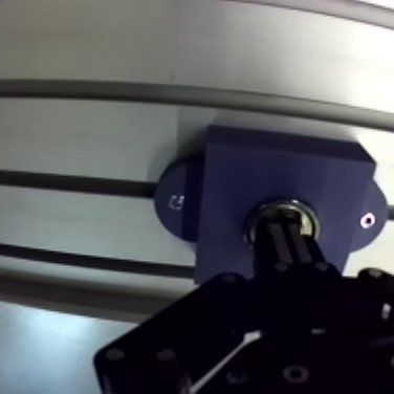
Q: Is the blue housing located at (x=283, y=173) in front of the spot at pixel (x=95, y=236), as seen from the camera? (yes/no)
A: yes
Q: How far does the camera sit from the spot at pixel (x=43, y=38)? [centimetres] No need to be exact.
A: Depth: 17 centimetres.
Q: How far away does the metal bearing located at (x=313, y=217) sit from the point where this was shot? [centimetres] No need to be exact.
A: 17 centimetres from the camera.
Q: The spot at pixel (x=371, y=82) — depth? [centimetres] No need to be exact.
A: Close to 17 centimetres.
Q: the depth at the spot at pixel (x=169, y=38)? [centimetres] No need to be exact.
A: Somewhere near 17 centimetres.
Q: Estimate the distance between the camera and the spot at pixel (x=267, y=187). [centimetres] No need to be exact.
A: The camera is 17 centimetres from the spot at pixel (x=267, y=187).
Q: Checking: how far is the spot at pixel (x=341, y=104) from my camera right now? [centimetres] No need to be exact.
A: The spot at pixel (x=341, y=104) sits about 18 centimetres away.
